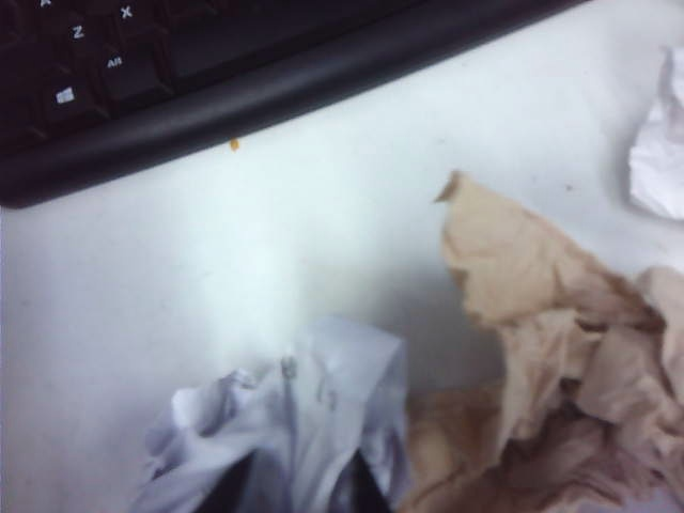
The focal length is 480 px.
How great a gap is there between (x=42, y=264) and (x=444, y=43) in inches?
6.18

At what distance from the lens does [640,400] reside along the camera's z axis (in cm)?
9.9

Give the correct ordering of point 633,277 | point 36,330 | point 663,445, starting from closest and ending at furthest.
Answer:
1. point 663,445
2. point 633,277
3. point 36,330

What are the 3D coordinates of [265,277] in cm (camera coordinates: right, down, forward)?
(-2.7, 0.6, 15.4)

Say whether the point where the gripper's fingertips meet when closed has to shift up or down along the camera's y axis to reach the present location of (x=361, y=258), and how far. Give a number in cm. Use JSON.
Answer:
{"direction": "up", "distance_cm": 3.8}

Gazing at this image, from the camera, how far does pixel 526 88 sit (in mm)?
163

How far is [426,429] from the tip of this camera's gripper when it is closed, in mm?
39

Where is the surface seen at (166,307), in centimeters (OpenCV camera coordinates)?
(-5.9, 1.6, 15.5)

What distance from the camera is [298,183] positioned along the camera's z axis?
16.4 centimetres

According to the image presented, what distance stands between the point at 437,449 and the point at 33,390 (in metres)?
0.125

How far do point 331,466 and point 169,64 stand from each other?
137mm

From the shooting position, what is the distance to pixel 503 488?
113 millimetres

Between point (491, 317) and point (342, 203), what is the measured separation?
0.066m

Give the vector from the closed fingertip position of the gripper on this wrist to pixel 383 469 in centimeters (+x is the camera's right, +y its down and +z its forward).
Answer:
(1.6, 0.5, 0.3)

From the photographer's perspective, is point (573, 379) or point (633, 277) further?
point (633, 277)

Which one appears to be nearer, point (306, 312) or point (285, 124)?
point (306, 312)

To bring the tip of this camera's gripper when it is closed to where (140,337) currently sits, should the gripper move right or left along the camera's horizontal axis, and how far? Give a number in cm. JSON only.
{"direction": "left", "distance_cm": 5.7}

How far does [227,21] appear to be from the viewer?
0.532 ft

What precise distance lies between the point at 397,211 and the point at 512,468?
80 millimetres

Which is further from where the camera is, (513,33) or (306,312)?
(513,33)

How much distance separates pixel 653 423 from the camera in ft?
0.323

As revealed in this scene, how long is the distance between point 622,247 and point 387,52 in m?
0.097

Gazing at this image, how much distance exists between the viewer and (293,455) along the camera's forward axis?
0.091 meters

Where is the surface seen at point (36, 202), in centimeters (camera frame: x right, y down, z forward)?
(-11.3, -2.0, 17.5)

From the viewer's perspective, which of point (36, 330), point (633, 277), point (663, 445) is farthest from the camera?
point (36, 330)

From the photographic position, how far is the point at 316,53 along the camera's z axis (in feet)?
0.538

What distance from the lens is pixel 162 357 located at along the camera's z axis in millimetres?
149
